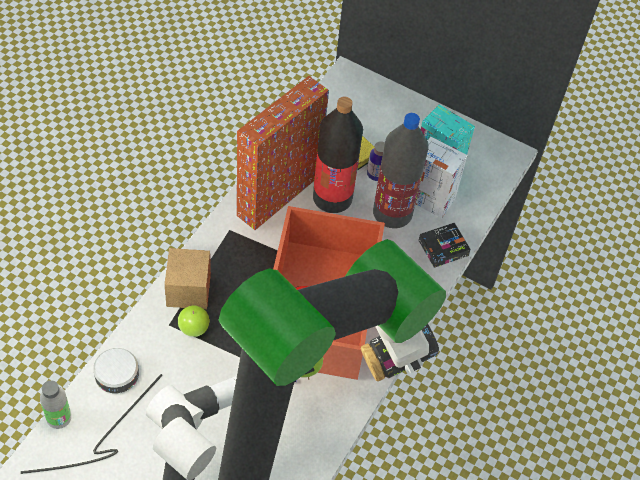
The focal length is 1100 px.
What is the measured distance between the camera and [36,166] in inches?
124.31

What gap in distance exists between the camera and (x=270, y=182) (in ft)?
7.424

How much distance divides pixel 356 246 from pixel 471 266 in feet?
2.511

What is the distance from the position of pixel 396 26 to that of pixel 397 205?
446 mm

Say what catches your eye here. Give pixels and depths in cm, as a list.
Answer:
- box (279, 152): 220.9 cm

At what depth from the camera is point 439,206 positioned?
2.377 m

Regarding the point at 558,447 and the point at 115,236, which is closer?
the point at 558,447

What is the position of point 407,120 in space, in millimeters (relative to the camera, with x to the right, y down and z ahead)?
(170, -233, 2144)

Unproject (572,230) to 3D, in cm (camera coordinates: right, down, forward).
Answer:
(72.4, -2.7, 315.7)

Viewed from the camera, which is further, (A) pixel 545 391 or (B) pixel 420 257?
(A) pixel 545 391

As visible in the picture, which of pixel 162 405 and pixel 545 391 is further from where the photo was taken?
pixel 545 391

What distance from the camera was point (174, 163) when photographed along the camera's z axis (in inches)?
125.87

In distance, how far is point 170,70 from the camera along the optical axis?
11.157 feet

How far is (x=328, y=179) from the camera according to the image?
2299 mm

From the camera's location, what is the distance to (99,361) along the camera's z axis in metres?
2.112

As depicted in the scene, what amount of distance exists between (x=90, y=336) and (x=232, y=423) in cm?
142.4

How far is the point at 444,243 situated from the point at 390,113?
39.4 centimetres

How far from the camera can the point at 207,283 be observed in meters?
2.193
